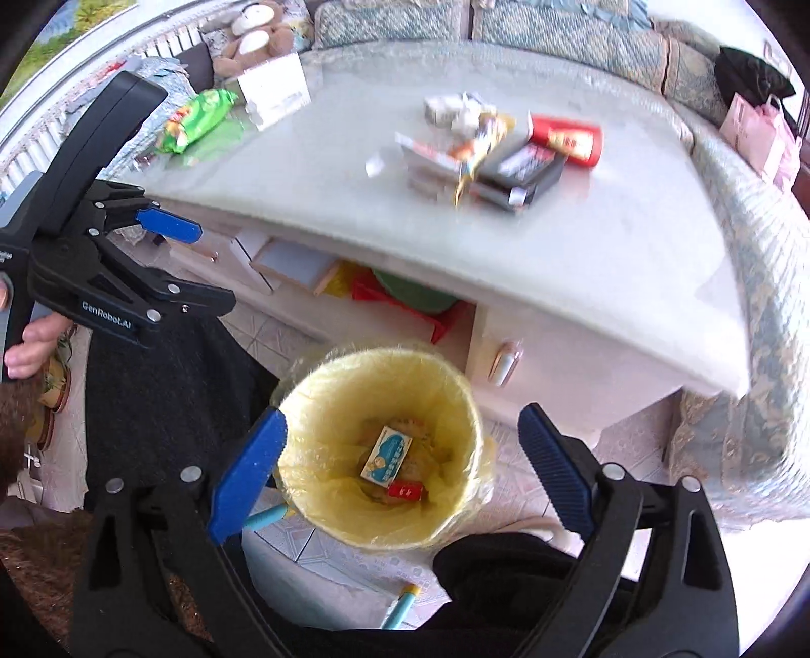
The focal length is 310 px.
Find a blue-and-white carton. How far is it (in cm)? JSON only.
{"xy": [387, 454], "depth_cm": 56.9}
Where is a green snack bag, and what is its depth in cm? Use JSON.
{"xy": [195, 118], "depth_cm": 45.6}
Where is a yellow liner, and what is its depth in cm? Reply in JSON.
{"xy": [455, 405], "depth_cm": 36.4}
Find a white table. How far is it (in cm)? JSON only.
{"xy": [581, 243], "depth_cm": 23.8}
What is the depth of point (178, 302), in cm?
14.1
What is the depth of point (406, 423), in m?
0.601
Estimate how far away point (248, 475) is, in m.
0.076
